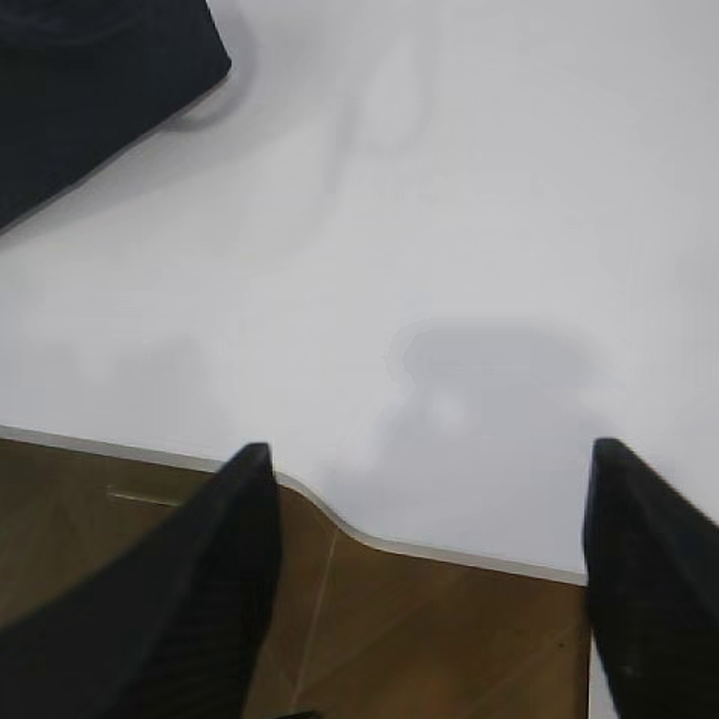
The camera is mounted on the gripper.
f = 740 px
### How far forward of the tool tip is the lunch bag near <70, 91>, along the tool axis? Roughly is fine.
34 centimeters

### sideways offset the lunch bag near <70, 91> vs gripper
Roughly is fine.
19 centimeters to the left

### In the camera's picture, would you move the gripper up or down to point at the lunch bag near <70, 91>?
Up

